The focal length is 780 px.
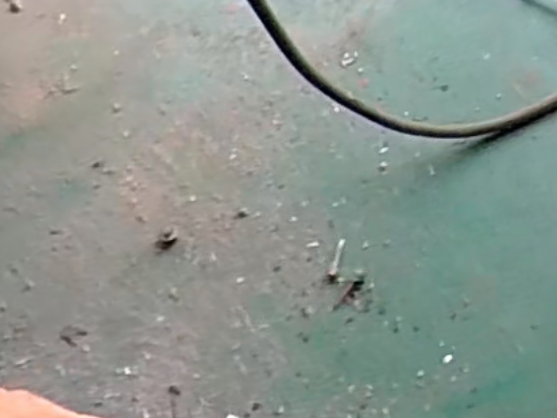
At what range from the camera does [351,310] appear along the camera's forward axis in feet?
2.150

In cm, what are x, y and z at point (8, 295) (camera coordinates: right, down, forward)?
(-23.8, 7.7, 72.4)

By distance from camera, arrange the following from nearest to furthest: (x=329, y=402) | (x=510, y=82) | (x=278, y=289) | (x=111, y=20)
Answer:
(x=329, y=402) → (x=278, y=289) → (x=510, y=82) → (x=111, y=20)

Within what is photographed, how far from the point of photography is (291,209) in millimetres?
711

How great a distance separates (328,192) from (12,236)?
11.71 inches

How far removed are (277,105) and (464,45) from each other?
201 mm

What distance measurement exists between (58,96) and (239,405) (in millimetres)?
392

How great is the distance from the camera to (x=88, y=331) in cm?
69.2

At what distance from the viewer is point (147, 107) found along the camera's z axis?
80.6cm

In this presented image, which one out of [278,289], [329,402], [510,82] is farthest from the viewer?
[510,82]

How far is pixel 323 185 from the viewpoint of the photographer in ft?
2.356

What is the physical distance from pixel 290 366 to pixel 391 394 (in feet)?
0.281

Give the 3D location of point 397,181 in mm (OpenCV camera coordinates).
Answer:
(108, -25, 705)

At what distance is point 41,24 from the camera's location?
0.892 m

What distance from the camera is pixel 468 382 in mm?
603

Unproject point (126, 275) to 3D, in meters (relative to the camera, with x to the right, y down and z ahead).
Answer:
(-0.135, 0.059, 0.717)

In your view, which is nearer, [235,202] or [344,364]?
[344,364]

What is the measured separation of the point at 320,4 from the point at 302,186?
0.236 meters

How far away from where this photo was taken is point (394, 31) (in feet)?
2.654

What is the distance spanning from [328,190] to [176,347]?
0.191 metres

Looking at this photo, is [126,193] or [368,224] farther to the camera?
[126,193]

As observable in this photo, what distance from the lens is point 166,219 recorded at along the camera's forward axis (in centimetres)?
73.6

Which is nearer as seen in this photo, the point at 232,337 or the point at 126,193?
the point at 232,337
